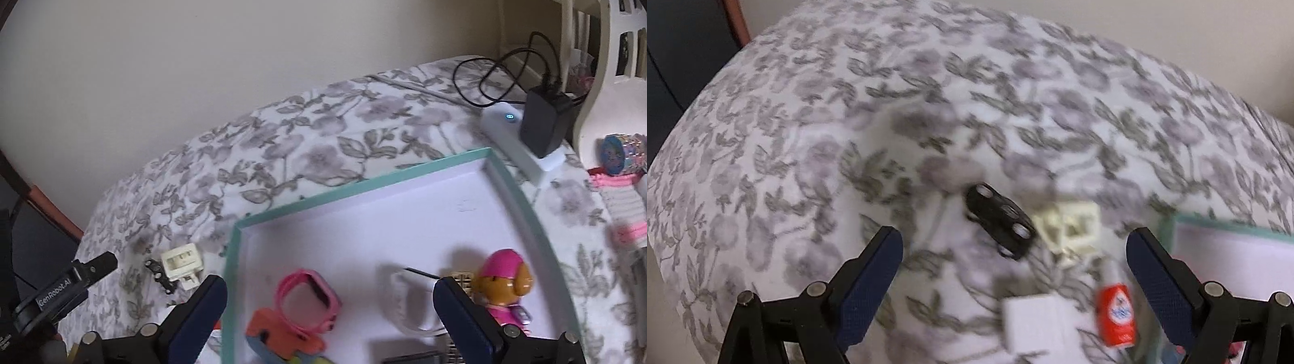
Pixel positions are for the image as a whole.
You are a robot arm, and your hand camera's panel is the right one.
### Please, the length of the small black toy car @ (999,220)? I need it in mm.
70

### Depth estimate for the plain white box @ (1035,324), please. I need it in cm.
16.9

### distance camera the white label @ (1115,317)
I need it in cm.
17.9

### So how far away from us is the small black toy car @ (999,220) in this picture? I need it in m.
0.214

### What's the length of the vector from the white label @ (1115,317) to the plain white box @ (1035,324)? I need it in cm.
6.3

